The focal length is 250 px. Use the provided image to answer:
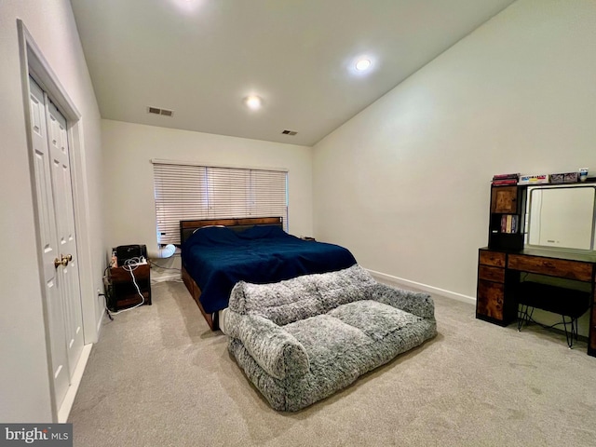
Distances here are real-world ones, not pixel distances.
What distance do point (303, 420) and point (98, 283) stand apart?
244cm

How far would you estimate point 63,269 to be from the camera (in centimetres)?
181

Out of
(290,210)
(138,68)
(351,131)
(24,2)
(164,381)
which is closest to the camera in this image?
(24,2)

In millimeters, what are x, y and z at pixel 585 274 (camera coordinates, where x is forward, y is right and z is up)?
(2020, 2318, -409)

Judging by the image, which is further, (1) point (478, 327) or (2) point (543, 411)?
(1) point (478, 327)

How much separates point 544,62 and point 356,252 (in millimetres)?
3304

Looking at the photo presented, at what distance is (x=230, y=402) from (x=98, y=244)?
232 centimetres

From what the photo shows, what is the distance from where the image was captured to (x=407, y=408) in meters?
1.52

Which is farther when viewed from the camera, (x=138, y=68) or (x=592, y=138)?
(x=138, y=68)

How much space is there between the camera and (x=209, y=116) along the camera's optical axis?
12.7 feet

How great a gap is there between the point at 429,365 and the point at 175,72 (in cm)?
387

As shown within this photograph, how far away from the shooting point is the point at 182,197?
14.0 feet

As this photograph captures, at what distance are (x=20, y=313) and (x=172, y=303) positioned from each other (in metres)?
2.46

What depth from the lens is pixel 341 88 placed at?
3592 millimetres

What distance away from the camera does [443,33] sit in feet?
9.38

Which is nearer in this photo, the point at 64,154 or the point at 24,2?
the point at 24,2

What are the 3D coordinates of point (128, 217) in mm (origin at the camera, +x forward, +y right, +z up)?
(3875, -2616, 94)

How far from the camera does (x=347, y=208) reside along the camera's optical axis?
4711 mm

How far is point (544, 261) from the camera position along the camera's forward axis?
7.32ft

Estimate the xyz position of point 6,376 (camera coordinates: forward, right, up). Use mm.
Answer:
(805, -936, -493)

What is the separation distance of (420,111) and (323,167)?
2156 mm

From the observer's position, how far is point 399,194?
3.80m

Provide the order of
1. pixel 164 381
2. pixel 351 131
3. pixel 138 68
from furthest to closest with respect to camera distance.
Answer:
pixel 351 131 > pixel 138 68 > pixel 164 381
